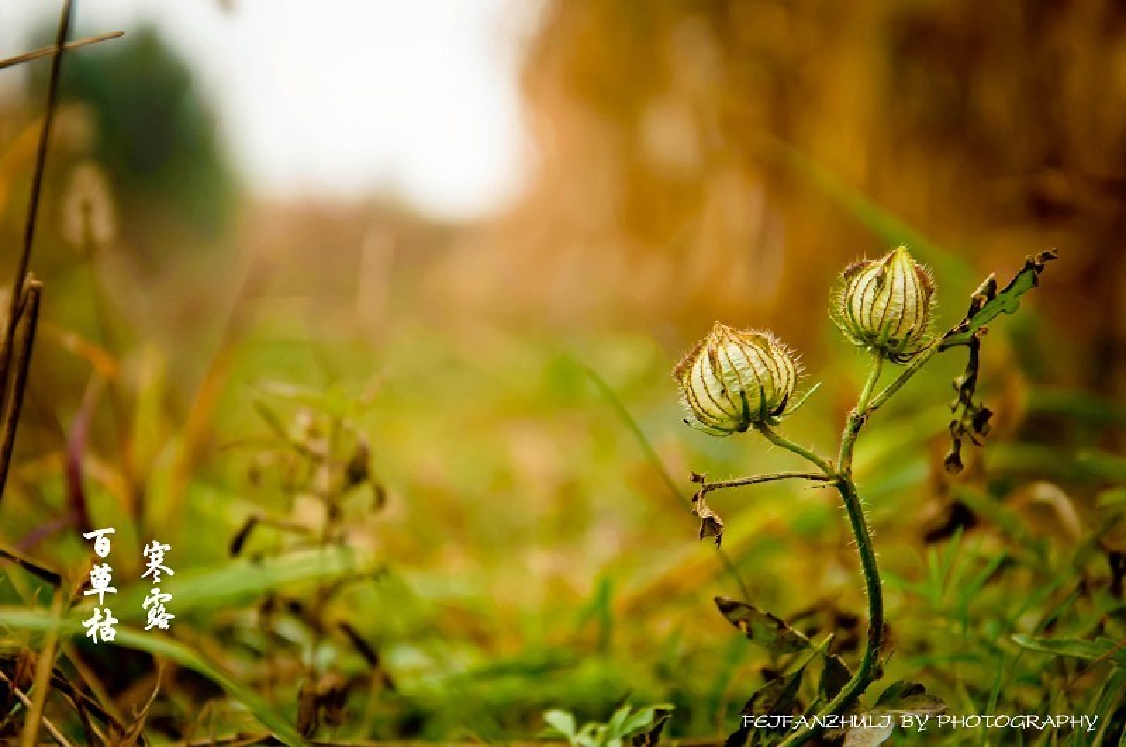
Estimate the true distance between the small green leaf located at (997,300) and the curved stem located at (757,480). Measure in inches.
1.6 inches

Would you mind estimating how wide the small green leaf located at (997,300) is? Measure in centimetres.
0.5 centimetres

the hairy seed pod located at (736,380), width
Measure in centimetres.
1.6 centimetres

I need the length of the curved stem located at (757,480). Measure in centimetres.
1.7 centimetres

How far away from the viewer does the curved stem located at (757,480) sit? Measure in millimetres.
144 millimetres

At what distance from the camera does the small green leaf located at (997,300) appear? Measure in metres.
0.145 metres

